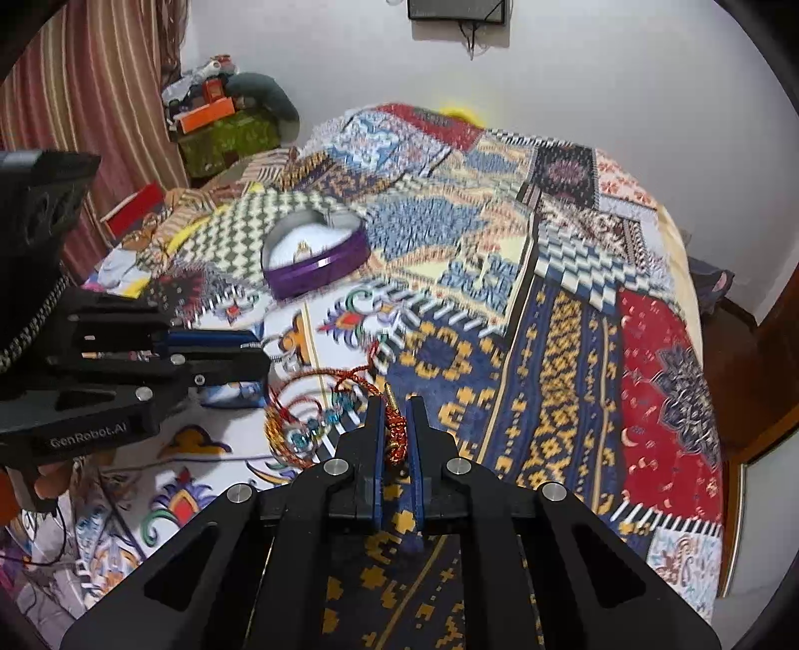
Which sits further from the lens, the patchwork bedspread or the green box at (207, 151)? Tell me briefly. The green box, I'd say.
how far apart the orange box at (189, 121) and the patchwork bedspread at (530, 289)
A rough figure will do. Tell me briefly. My estimate is 166 centimetres.
